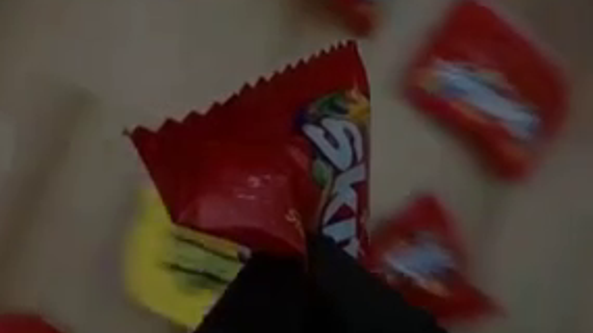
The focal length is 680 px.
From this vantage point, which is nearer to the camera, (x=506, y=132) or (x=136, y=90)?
(x=136, y=90)

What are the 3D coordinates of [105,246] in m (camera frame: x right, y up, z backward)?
(-0.084, -0.035, -0.288)

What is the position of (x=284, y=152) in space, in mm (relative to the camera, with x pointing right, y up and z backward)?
(-2, 2, -103)

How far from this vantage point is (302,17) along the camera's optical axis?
33.4 cm

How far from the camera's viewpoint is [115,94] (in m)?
0.30

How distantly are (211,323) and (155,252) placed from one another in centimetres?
20.9

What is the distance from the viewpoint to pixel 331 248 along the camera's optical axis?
10.2cm

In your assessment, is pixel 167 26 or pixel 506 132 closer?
pixel 167 26

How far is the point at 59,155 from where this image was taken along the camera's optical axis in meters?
0.29

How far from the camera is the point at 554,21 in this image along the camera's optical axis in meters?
0.38

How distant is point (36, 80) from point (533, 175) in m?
0.25

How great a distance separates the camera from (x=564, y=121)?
0.37 metres

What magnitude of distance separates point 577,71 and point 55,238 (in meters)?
0.29

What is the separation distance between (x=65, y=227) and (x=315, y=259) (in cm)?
21.5

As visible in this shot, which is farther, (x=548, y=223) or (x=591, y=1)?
(x=591, y=1)

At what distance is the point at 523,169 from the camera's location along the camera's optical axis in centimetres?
34.8

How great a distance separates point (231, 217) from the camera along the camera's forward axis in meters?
0.09
